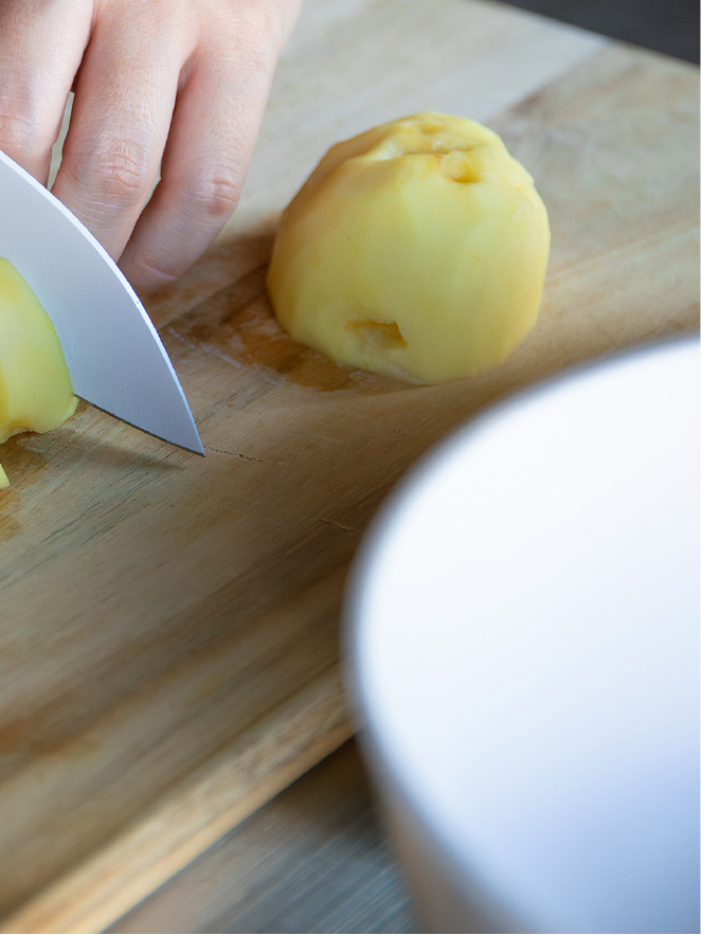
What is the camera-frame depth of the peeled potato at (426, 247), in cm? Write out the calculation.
Edge pixels: (273, 247), (549, 247)
True size across the line of sight ≈ 5.5 cm
Apparent size = 549 - 273 = 276 px
Focal length ≈ 3440 px
Distance = focal length · true size / apparent size = 3440 · 5.5 / 276 = 68.6 cm
